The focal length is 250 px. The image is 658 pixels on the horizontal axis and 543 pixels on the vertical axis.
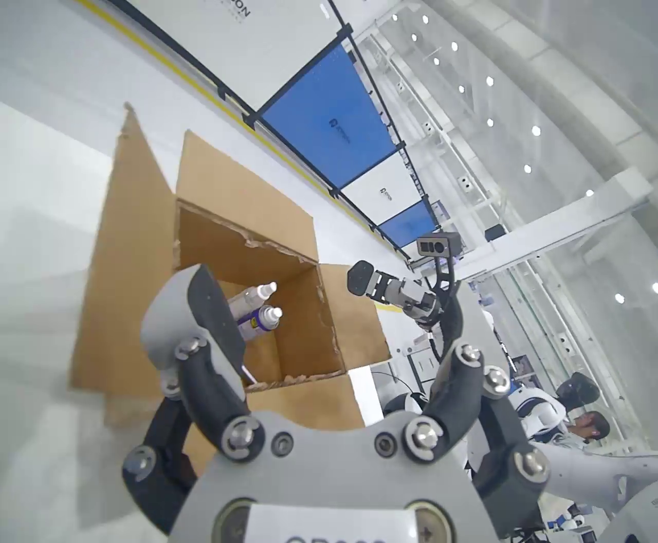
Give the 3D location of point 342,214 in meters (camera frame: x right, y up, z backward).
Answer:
(0.127, 0.843, -3.575)

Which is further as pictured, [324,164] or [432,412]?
[324,164]

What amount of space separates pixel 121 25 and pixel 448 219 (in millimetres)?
6247

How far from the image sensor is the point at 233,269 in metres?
0.465

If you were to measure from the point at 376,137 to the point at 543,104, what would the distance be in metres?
4.101

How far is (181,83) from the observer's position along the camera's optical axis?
5.702ft

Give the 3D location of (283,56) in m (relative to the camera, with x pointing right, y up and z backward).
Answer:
(-0.418, 1.762, -1.921)

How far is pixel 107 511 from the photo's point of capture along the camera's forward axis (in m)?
0.232

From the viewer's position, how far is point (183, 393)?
0.069 meters

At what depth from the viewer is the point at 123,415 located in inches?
11.18

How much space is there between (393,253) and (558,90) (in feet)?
13.428

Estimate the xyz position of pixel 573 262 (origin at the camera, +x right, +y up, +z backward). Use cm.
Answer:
(602.0, 23.8, -584.9)

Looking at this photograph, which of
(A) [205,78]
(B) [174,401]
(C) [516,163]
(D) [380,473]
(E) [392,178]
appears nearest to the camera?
(D) [380,473]

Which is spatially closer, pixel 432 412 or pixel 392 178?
pixel 432 412

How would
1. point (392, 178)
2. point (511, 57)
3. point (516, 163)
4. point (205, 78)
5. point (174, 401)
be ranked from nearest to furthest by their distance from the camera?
point (174, 401) → point (205, 78) → point (392, 178) → point (511, 57) → point (516, 163)

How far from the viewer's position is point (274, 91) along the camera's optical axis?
215.1cm

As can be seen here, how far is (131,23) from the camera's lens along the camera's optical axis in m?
1.526

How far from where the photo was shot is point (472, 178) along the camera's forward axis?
593.7 centimetres

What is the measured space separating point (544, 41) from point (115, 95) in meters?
6.471

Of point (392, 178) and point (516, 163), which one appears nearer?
point (392, 178)

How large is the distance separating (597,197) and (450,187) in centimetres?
283.3

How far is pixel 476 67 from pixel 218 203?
7370 millimetres

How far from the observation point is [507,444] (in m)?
0.067
